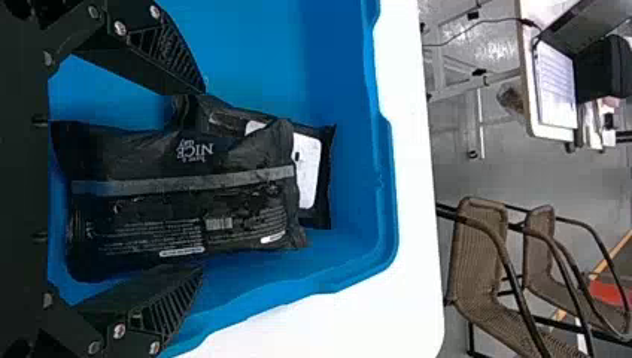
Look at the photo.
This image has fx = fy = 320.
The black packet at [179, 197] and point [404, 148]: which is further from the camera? point [404, 148]
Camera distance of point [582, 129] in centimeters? 117
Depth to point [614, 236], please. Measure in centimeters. 496
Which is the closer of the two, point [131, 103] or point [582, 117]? point [131, 103]
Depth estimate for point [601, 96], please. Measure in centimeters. 107
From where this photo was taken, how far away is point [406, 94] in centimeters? 41
